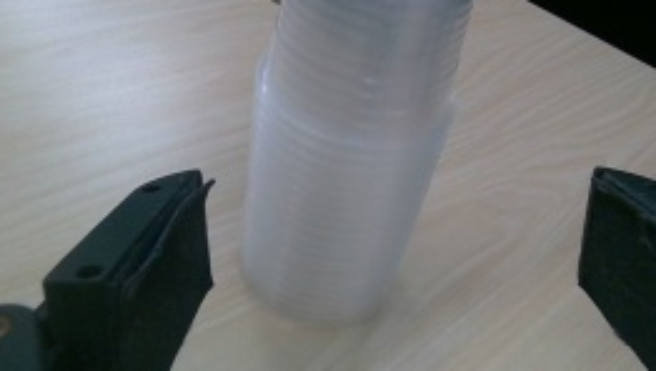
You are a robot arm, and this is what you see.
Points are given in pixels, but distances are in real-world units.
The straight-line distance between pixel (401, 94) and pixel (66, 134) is 0.202 m.
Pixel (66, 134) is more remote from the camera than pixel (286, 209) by 0.097 m.
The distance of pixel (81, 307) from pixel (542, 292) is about 0.242 m.
